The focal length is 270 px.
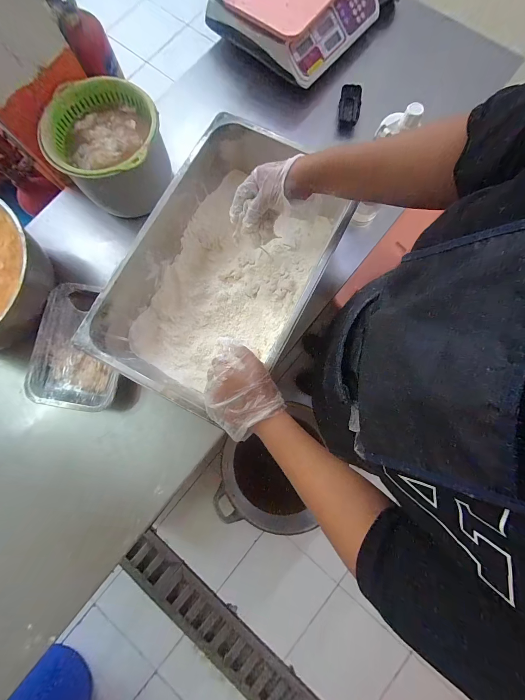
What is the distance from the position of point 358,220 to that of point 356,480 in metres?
0.550

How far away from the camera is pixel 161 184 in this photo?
2.051 feet

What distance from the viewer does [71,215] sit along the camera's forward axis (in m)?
0.688

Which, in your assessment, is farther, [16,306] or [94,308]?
[16,306]

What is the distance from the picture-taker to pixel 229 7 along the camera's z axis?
0.638 m

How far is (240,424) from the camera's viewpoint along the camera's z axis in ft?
1.324

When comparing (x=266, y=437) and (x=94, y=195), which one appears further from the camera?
(x=94, y=195)

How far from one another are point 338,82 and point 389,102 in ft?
0.646

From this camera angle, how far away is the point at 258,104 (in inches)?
29.83

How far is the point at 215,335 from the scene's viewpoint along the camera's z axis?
1.959 feet

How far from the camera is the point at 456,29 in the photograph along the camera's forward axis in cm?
67.5

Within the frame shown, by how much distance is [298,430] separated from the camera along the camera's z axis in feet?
1.332

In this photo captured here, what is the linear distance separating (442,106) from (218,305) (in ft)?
3.114

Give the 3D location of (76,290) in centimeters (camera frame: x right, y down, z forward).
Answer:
(-40.4, -12.9, 58.1)

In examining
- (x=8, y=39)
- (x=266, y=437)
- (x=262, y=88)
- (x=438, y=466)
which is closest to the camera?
(x=438, y=466)

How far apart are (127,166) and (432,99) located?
36.33 inches

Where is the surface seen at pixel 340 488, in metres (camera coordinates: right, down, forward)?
(0.103, 0.184, 0.354)

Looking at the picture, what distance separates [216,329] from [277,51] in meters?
0.687

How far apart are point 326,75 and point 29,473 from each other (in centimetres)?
135.2

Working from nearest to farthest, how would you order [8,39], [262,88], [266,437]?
[266,437] → [8,39] → [262,88]

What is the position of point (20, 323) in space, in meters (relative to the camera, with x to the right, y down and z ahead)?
(-0.527, -0.059, 0.581)

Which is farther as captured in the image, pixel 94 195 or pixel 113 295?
pixel 94 195

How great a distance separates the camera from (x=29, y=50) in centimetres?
48.8
